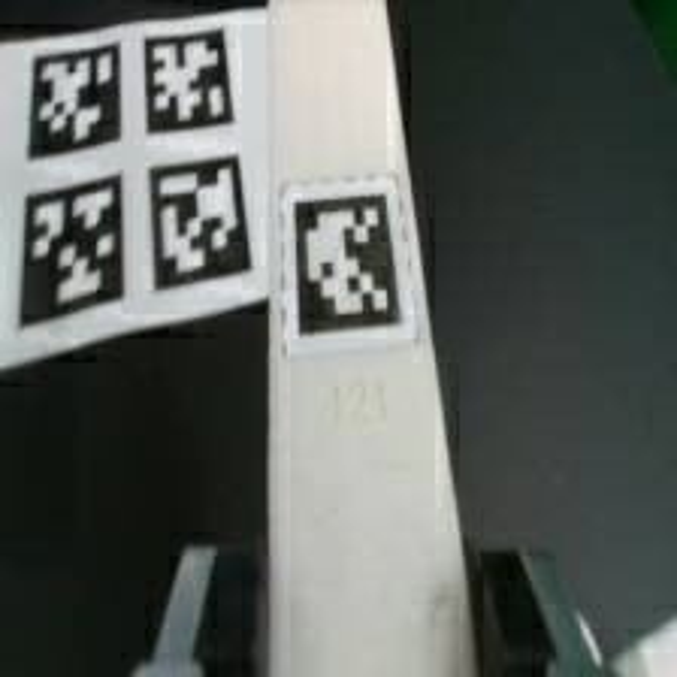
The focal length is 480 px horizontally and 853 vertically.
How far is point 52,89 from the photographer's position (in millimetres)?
272

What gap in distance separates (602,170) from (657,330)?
0.218 feet

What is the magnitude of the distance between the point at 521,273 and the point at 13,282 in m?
0.26

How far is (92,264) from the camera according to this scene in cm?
23.9

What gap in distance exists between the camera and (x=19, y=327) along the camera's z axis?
22.5cm

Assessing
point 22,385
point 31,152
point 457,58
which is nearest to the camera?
point 22,385

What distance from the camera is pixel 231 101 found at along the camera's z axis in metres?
0.28

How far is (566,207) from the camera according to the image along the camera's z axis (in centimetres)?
28.3

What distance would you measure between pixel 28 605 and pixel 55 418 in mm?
47

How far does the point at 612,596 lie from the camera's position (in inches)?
8.32

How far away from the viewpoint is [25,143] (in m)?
0.26

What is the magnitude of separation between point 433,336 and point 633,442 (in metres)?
0.10

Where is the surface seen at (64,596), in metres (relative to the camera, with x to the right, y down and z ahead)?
(-0.111, 0.059, 0.191)

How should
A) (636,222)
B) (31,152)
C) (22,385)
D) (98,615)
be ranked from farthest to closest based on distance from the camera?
(636,222), (31,152), (22,385), (98,615)

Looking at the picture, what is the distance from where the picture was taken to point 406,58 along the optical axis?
1.017 ft

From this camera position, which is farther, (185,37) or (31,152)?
(185,37)

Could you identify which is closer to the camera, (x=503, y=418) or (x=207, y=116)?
(x=503, y=418)

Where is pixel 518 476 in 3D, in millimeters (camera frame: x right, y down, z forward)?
(82, 38, 225)

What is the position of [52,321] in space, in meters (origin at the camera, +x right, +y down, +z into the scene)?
(-0.138, -0.003, 0.227)

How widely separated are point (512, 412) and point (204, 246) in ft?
0.54

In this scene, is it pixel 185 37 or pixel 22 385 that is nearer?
pixel 22 385

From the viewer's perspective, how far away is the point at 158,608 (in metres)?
0.19

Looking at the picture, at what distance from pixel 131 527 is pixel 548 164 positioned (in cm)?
25.5
